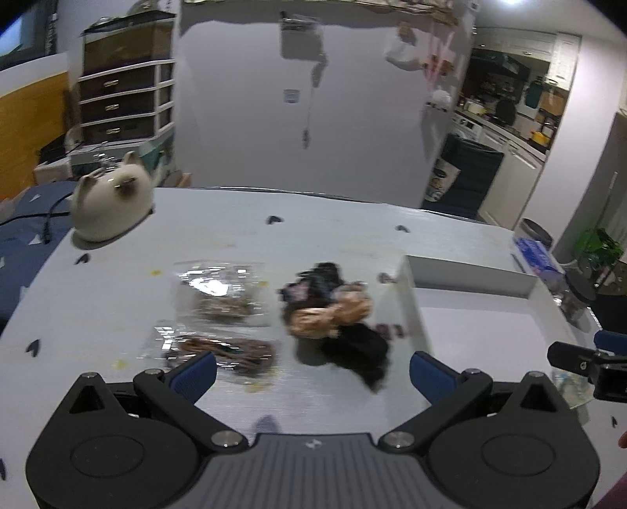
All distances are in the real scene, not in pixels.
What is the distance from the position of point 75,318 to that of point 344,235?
0.465m

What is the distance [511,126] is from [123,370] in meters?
3.411

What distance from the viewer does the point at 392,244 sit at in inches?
20.81

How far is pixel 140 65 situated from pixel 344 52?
2.379 ft

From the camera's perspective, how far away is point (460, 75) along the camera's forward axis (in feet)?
2.824

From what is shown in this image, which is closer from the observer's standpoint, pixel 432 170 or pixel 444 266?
pixel 444 266

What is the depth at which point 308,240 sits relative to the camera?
0.499 meters

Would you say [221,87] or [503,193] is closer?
[221,87]

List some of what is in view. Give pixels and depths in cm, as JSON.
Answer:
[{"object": "white box", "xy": [408, 298], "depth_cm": 38.7}, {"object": "cat-shaped ceramic", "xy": [110, 208], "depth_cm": 39.2}]

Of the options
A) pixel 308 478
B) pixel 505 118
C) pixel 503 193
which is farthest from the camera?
pixel 505 118

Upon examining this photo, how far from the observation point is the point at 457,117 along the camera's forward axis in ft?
7.973

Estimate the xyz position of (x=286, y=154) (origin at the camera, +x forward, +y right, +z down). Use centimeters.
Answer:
(113.0, -11.1, -54.7)

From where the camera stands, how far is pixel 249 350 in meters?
0.316

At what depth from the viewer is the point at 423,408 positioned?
303mm

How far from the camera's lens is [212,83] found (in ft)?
2.901

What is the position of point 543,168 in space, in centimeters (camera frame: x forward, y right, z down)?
(145.5, 163.3, -83.1)

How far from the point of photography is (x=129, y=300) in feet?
1.135

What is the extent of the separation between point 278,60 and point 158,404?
117.0 centimetres
